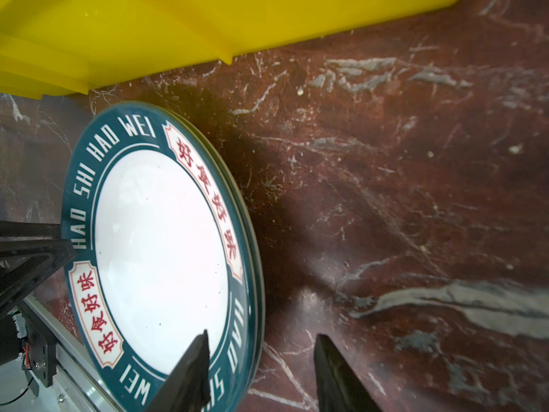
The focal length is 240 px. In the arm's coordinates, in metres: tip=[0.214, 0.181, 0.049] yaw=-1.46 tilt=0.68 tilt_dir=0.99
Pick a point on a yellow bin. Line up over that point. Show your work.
Yellow bin: pixel (22, 48)
Spot straight below the gripper: (296, 306)
Gap right in the image ≈ -0.130 m
Gap up in the image ≈ 0.129 m
Image right, in the arm's axes = (cos(yaw), sin(yaw)) = (cos(-1.46), sin(-1.46)) = (0.111, -0.994)
Image up, in the arm's axes = (-sin(yaw), cos(yaw)) = (0.994, 0.111)
Move = gap right × image right + gap up × image up = -0.130 × (0.111, -0.994) + 0.129 × (0.994, 0.111) = (0.114, 0.144) m
New position = tip + move = (0.214, 0.181) + (0.114, 0.144) = (0.328, 0.325) m
Length of the move = √(0.114² + 0.144²) = 0.184 m
Lined up before the move (within 0.02 m)? 0.184 ≥ 0.02, so no
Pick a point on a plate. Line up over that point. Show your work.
Plate: pixel (165, 278)
Spot straight below the gripper: (296, 306)
Gap right in the image ≈ -0.093 m
Gap up in the image ≈ 0.001 m
Image right, in the arm's axes = (cos(yaw), sin(yaw)) = (cos(-1.46), sin(-1.46)) = (0.111, -0.994)
Image up, in the arm's axes = (-sin(yaw), cos(yaw)) = (0.994, 0.111)
Move = gap right × image right + gap up × image up = -0.093 × (0.111, -0.994) + 0.001 × (0.994, 0.111) = (-0.009, 0.093) m
New position = tip + move = (0.214, 0.181) + (-0.009, 0.093) = (0.205, 0.274) m
Length of the move = √((-0.009)² + 0.093²) = 0.093 m
Lined up before the move (within 0.02 m)? 0.093 ≥ 0.02, so no
